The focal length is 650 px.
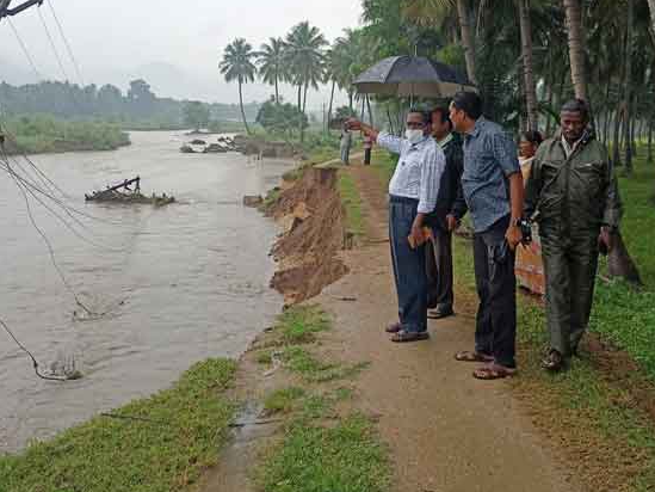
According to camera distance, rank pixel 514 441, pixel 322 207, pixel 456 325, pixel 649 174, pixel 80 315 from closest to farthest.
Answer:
pixel 514 441 < pixel 456 325 < pixel 80 315 < pixel 322 207 < pixel 649 174

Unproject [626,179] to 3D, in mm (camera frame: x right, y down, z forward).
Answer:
(10795, -2384, 22998)

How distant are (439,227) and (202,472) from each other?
2764 mm

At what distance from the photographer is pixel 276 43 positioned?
249 ft

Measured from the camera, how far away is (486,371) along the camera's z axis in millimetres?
4613

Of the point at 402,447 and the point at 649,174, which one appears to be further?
the point at 649,174

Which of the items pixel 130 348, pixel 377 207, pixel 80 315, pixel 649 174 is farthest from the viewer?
pixel 649 174

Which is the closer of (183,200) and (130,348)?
(130,348)

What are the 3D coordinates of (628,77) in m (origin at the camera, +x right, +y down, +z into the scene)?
(8.89, -4.99, 18.74)

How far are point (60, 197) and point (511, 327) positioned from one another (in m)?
34.1

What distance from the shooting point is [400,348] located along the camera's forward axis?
545 cm

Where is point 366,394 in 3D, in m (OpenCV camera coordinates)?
(0.28, 1.03, 4.59)

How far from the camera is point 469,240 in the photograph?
10639 millimetres

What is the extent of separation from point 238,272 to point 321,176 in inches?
346

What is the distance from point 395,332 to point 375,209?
33.9 feet

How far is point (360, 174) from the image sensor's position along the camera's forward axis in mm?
24962

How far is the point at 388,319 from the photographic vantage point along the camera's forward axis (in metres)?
6.56

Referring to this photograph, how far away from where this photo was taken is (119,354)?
33.0 feet

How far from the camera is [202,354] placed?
9.64 meters

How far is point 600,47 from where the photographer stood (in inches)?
1011

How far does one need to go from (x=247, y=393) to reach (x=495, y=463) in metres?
2.06

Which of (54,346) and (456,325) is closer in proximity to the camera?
(456,325)

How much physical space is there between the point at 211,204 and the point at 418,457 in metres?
28.2
